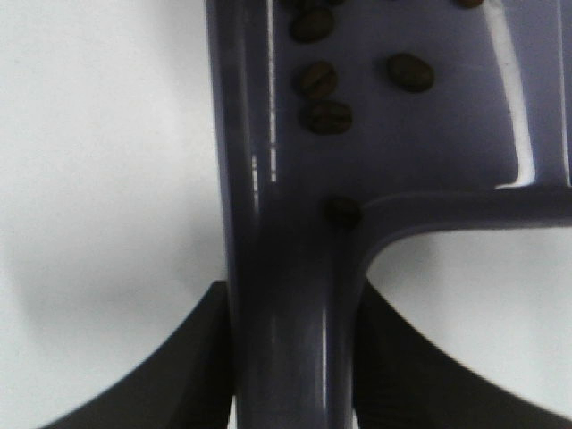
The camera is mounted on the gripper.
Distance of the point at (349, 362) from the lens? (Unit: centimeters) The camera is separated from the point at (349, 362) by 12.7 centimeters.
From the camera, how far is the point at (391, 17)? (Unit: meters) Seen from the camera, the point at (391, 17) lies at a depth of 0.111 meters.
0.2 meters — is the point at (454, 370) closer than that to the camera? Yep
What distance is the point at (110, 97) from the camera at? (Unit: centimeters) The camera sees the point at (110, 97) at a depth of 10.6 centimeters.
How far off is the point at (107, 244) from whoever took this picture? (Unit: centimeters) In camera coordinates, the point at (107, 244) has a depth of 11.6 centimeters.
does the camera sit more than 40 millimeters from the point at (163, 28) Yep
